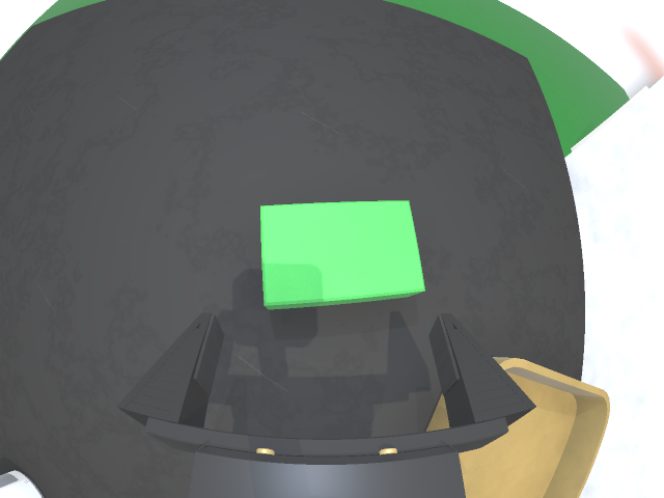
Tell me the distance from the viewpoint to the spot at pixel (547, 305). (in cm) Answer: 18.0 centimeters.
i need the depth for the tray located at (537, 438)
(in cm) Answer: 14.6 centimeters.
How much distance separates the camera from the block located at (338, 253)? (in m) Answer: 0.142 meters.
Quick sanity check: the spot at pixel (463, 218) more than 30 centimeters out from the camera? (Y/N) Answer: N.
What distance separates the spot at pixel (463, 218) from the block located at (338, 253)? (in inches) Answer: 4.1 inches.
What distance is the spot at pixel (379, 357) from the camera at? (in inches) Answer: 6.1 inches.
